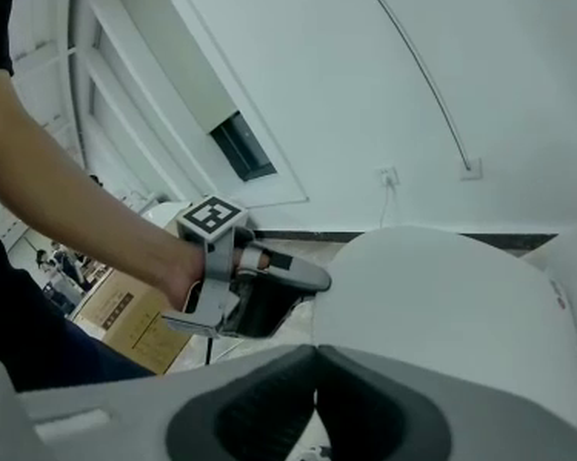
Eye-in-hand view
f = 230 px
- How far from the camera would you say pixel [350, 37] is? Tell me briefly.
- The camera is separated from pixel [350, 37] by 0.65 meters.
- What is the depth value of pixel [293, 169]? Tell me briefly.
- Pixel [293, 169] has a depth from the camera of 1.29 meters.
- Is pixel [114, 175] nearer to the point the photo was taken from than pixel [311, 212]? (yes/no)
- no
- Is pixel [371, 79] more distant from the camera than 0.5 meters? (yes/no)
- yes
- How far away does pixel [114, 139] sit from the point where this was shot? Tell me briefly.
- Pixel [114, 139] has a depth from the camera of 3.06 meters.
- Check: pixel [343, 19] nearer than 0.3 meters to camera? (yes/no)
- no
